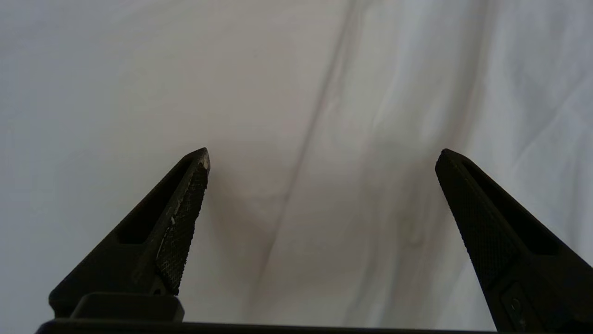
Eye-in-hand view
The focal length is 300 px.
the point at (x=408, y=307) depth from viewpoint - 12.9 centimeters
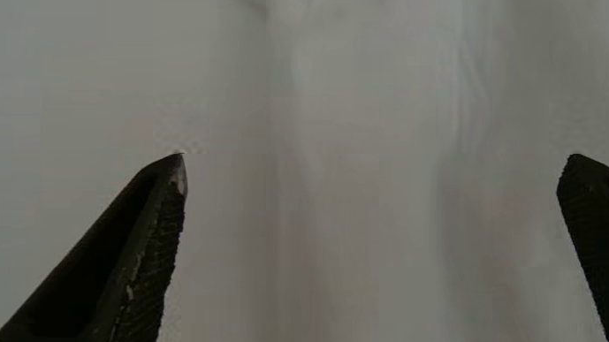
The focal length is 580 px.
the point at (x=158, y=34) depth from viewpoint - 17.8 centimeters
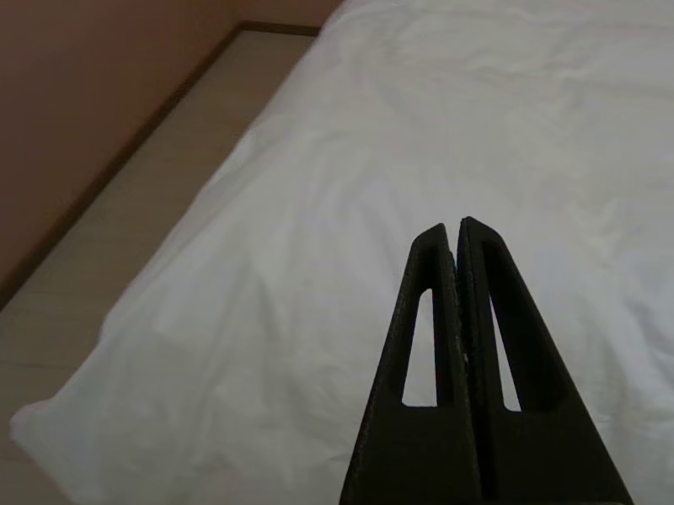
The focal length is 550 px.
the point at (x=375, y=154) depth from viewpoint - 58.9 centimeters
